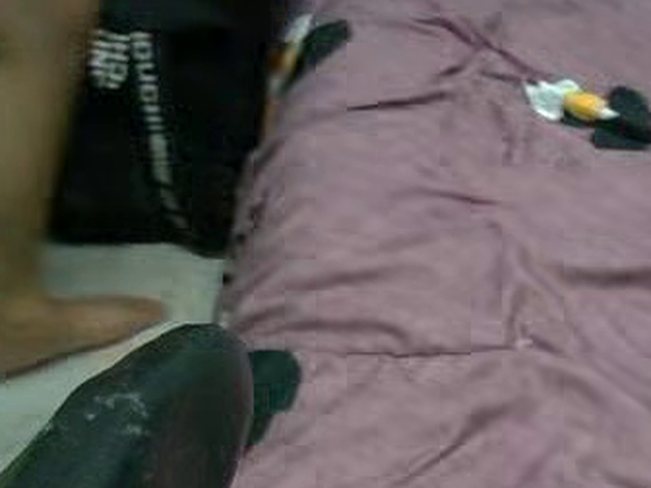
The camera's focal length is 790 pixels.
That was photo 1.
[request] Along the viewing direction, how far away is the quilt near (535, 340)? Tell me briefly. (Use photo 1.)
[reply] Around 41.9 cm.
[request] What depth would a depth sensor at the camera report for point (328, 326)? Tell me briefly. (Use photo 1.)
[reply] Looks like 43.7 cm.
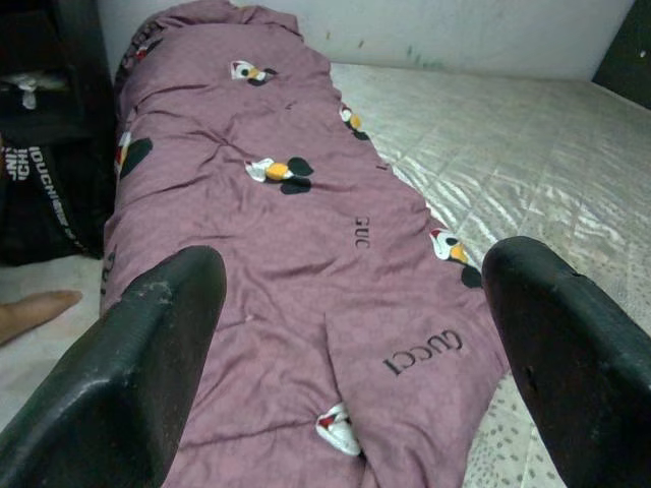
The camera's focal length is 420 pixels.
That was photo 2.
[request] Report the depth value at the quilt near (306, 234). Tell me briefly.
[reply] Looks like 61.5 cm.
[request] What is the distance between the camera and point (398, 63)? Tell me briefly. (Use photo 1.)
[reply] 72.2 cm, roughly.
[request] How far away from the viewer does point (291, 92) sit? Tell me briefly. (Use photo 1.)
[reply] 73.6 cm, roughly.
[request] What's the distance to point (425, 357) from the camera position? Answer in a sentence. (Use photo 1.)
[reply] I'd say 41.1 cm.
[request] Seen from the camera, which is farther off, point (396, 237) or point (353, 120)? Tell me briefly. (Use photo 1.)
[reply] Point (353, 120).
